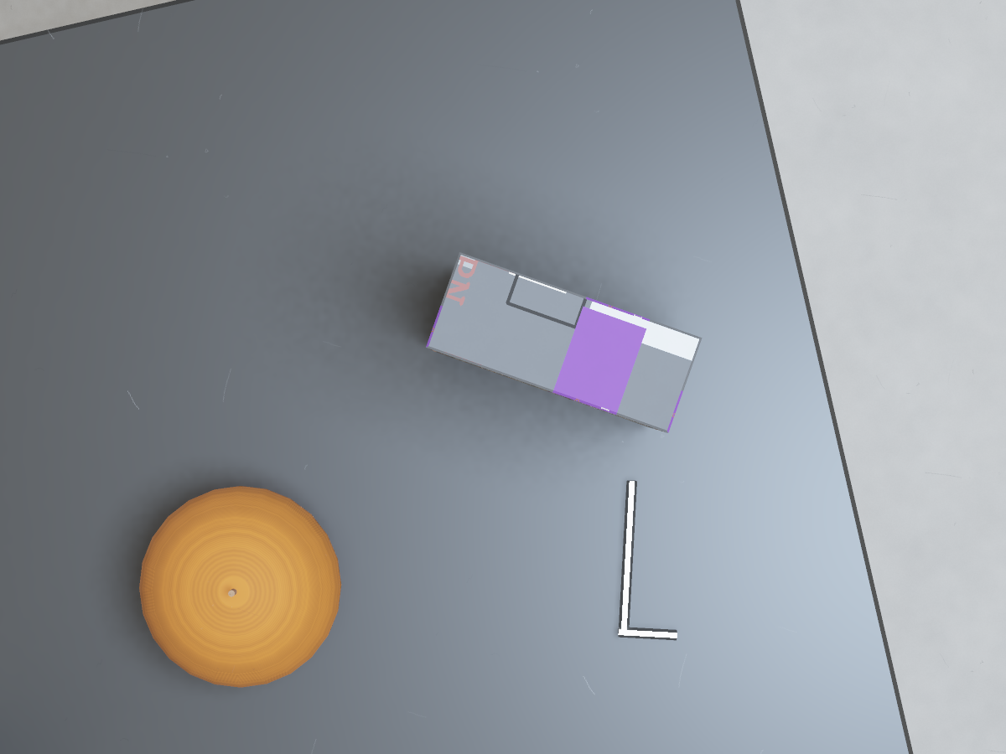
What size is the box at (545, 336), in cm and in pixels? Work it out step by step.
True size ≈ 9.1 cm
Edges: (443, 300), (684, 385)
Size in the image = √((684 - 443)² + (385 - 300)²) = 256 px
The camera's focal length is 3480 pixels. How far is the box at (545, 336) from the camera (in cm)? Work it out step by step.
Depth = focal length × true size / size in the image = 3480 × 9.1 / 256 = 123.7 cm
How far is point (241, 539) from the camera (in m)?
1.335
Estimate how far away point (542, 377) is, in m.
1.237
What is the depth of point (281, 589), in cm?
133.4
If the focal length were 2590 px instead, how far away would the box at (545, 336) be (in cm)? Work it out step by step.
Depth = focal length × true size / size in the image = 2590 × 9.1 / 256 = 92.1 cm
